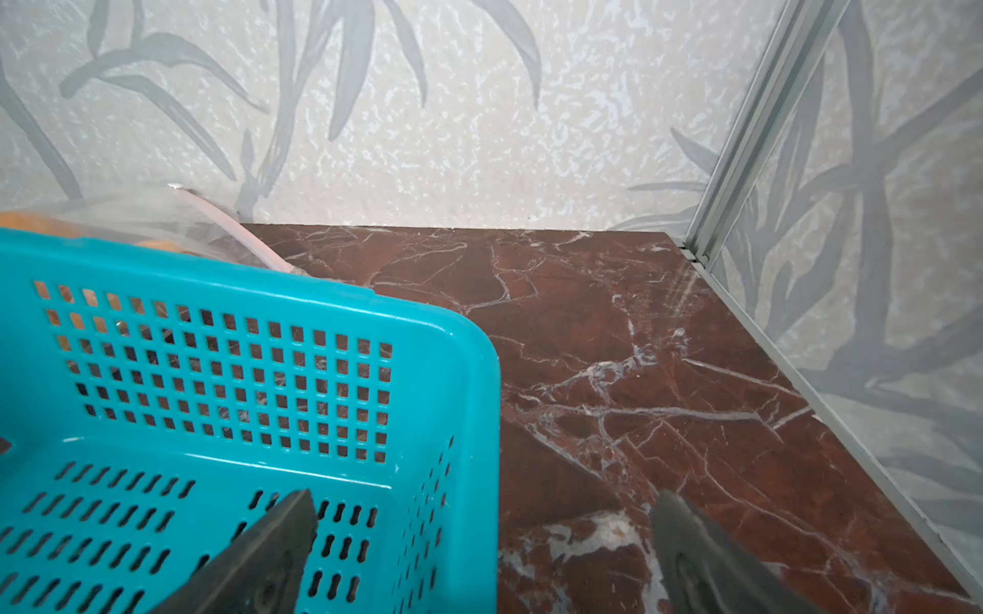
[INFO] the teal basket at <169, 431> forward offset from the fingertips along the gripper's pointing direction: 8 centimeters
[INFO] sideways move to the teal basket at <169, 431>: 18 centimeters to the left
